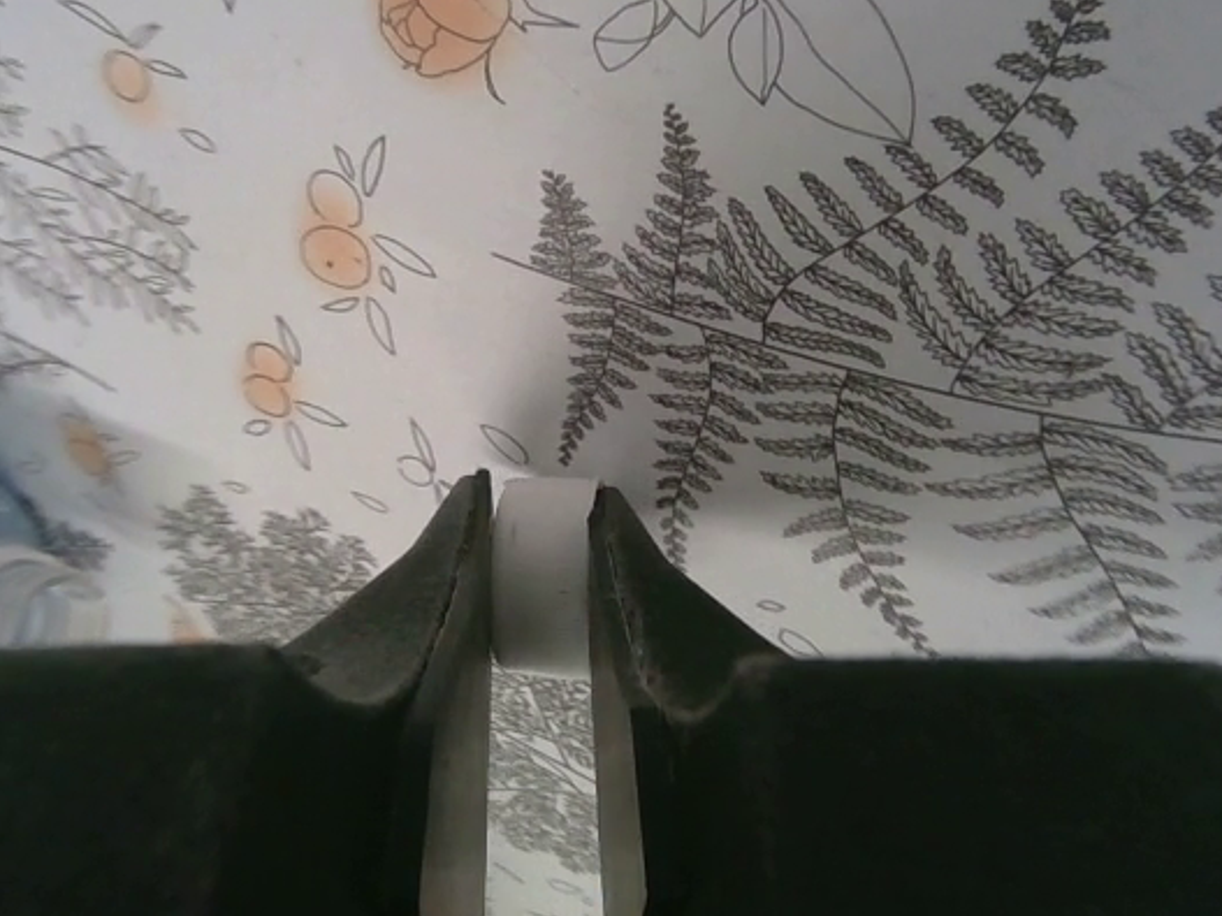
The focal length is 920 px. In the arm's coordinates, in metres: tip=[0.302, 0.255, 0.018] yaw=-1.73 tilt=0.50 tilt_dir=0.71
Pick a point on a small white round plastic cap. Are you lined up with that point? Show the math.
Small white round plastic cap: pixel (546, 608)
Spot straight below the gripper: (558, 482)
Offset right in the picture ≈ 0.009 m
Offset up in the picture ≈ -0.003 m
Picture right, in the arm's axes = (cos(yaw), sin(yaw)) = (cos(-1.73), sin(-1.73)) = (-0.159, -0.987)
Picture up, in the arm's axes = (-sin(yaw), cos(yaw)) = (0.987, -0.159)
Move = offset right · picture right + offset up · picture up = 0.009 · (-0.159, -0.987) + (-0.003) · (0.987, -0.159) = (-0.004, -0.008) m
Goal = tip + move = (0.302, 0.255) + (-0.004, -0.008) = (0.298, 0.247) m
Distance to move = √((-0.004)² + (-0.008)²) = 0.009 m
Lined up (within 0.02 m)? 0.009 < 0.02, so yes
